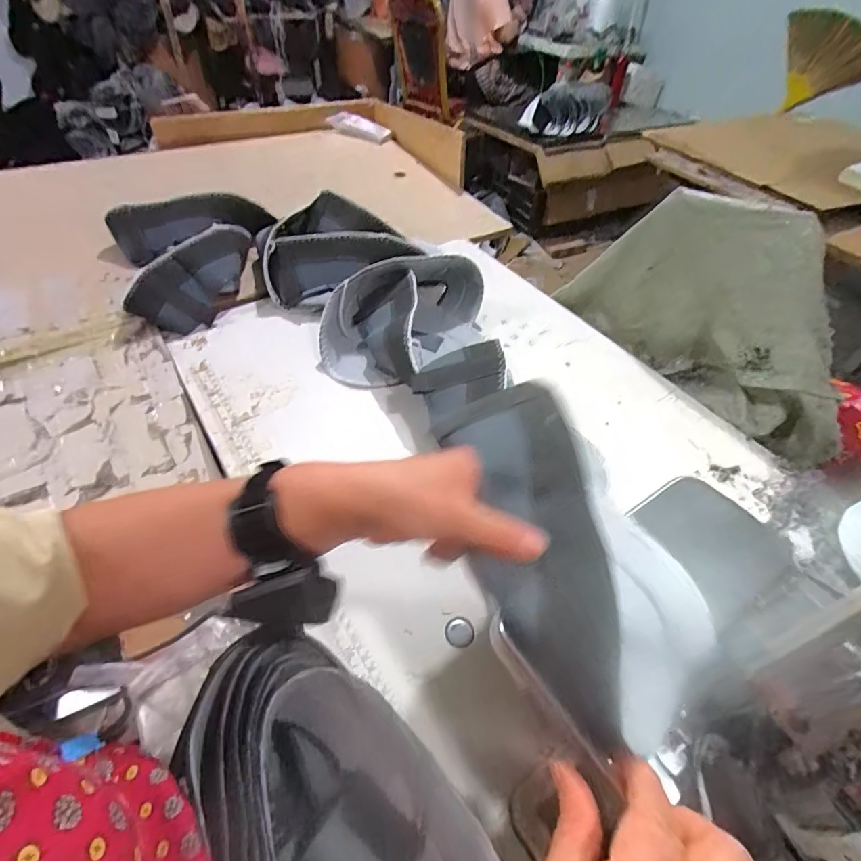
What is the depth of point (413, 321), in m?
0.578
